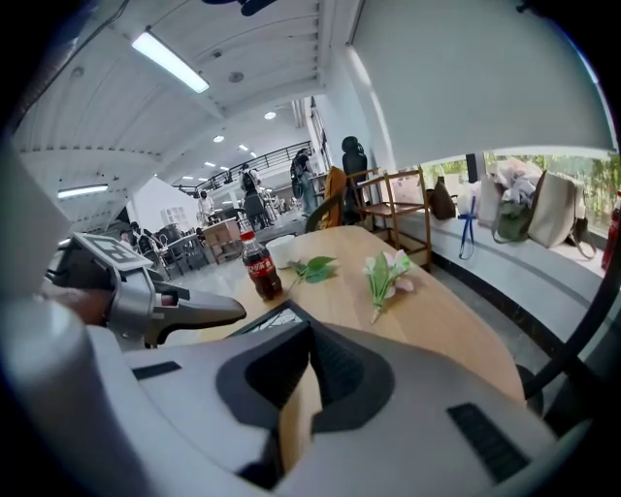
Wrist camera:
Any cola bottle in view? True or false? True.
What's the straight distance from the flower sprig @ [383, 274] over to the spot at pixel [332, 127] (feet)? ~10.8 feet.
